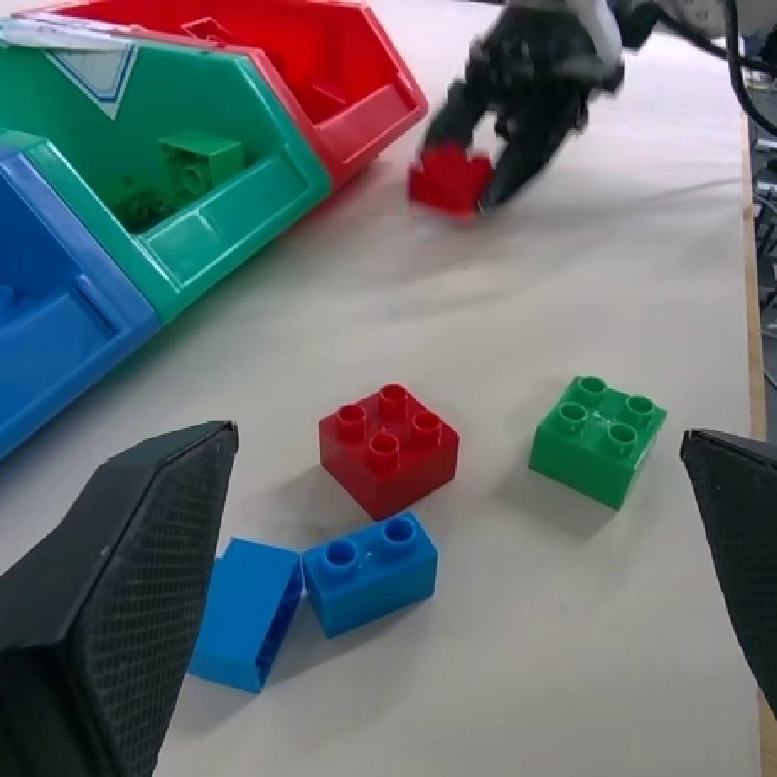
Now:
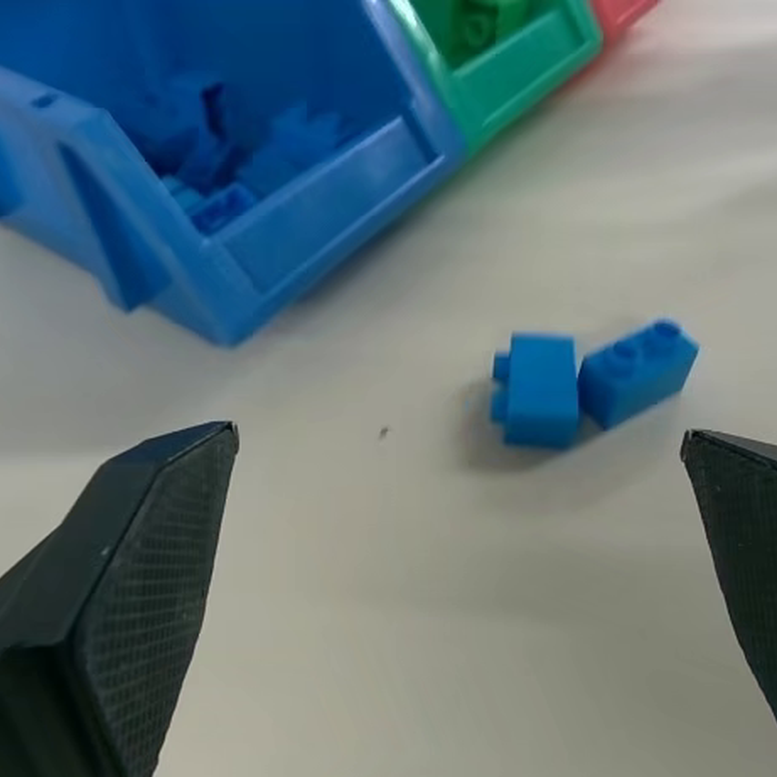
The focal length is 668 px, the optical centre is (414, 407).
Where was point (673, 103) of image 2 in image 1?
[412, 237]
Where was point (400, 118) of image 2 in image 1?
[67, 295]
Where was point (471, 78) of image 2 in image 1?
[161, 241]
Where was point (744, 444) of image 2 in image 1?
on the gripper
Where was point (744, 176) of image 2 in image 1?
[473, 312]
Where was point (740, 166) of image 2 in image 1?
[470, 301]
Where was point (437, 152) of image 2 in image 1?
[118, 327]
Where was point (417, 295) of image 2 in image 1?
hidden
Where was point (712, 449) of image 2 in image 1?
on the gripper
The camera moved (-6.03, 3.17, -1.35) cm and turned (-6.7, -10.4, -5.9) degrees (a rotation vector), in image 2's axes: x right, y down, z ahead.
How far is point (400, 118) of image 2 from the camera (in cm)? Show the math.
In image 1: (67, 295)
Lens distortion: small
Without the rotation = (67, 295) rotated by (6.7, 10.4, 5.9) degrees = (218, 196)
Parallax in x = 218 - 400 = -182 px
Pixels from centre = 218 - 414 = -196 px
Depth = (focal length × move right - pixels from centre × move ahead) / parallax = (668 × (-6.03) - (-196) × (-1.35)) / (-182) = (-4028.04 - 264.6) / (-182) = -4292.64 / (-182) = 23.6 cm
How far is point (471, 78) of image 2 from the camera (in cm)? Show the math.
In image 1: (161, 241)
Lens distortion: small
Without the rotation = (161, 241) rotated by (6.7, 10.4, 5.9) degrees = (307, 146)
Parallax in x = 307 - 471 = -164 px
Pixels from centre = 307 - 414 = -107 px
Depth = (focal length × move right - pixels from centre × move ahead) / parallax = (668 × (-6.03) - (-107) × (-1.35)) / (-164) = (-4028.04 - 144.45) / (-164) = -4172.49 / (-164) = 25.4 cm
